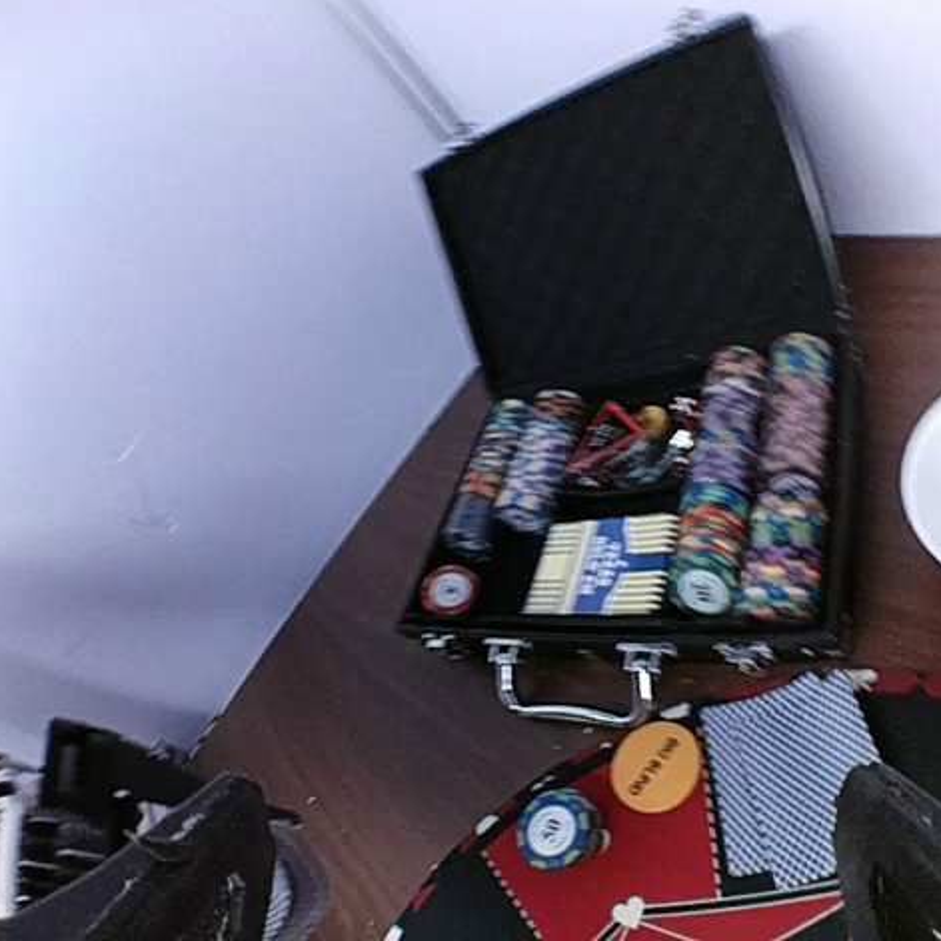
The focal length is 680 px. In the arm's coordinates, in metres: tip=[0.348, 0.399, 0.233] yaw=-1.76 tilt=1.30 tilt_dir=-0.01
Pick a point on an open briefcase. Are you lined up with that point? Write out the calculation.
Open briefcase: at (634, 244)
Going straight down, the gripper lands at: (849, 918)
Error right in the picture ≈ 0.002 m
Error up in the picture ≈ 0.404 m
Picture right, in the arm's axes = (cos(yaw), sin(yaw)) = (cos(-1.76), sin(-1.76)) = (-0.188, -0.982)
Picture up, in the arm's axes = (-sin(yaw), cos(yaw)) = (0.982, -0.188)
Move = error right × picture right + error up × picture up = 0.002 × (-0.188, -0.982) + 0.404 × (0.982, -0.188) = (0.396, -0.078) m
Target = tip + move = (0.348, 0.399) + (0.396, -0.078) = (0.744, 0.321) m
Length of the move = √(0.396² + (-0.078)²) = 0.404 m
Lined up (within 0.02 m)? 0.404 ≥ 0.02, so no
